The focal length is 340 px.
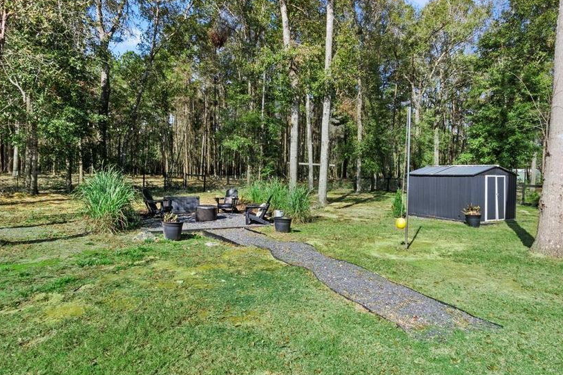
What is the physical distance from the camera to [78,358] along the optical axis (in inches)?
96.1

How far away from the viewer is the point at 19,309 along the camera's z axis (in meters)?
3.28

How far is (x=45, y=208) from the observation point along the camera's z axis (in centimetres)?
1104

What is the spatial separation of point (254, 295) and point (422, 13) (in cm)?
2204

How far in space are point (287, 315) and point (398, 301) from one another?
1298 mm

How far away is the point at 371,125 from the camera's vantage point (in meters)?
23.4

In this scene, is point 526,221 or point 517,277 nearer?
point 517,277

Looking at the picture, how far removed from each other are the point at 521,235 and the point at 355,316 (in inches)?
279

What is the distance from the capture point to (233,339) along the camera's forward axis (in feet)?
9.14

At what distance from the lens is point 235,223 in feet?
30.4

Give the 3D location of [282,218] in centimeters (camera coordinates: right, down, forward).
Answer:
(3, 73, 800)

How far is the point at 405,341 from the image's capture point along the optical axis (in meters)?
2.81

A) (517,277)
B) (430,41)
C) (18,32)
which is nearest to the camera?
(517,277)

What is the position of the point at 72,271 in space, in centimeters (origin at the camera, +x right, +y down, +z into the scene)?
(-283, 113, 458)

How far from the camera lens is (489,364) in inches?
99.2

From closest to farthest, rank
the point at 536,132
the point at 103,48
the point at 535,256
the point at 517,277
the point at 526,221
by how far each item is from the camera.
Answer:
the point at 517,277, the point at 535,256, the point at 526,221, the point at 103,48, the point at 536,132

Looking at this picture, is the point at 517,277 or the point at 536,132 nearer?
the point at 517,277

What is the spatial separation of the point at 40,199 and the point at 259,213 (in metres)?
9.78

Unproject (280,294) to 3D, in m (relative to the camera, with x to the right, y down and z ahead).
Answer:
(-0.01, 1.21, 3.85)

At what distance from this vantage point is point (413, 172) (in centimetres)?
1257

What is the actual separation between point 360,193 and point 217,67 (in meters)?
13.0

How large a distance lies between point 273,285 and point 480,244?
5.18 metres

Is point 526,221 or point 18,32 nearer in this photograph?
point 18,32
